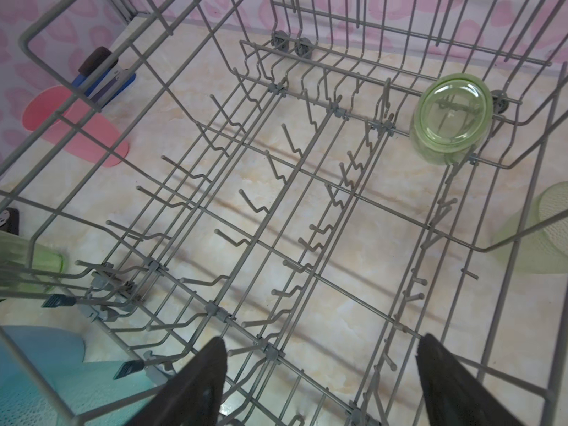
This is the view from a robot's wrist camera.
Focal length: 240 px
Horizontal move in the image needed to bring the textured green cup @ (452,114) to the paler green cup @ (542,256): right.
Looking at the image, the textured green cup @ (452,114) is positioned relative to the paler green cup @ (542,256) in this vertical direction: up.
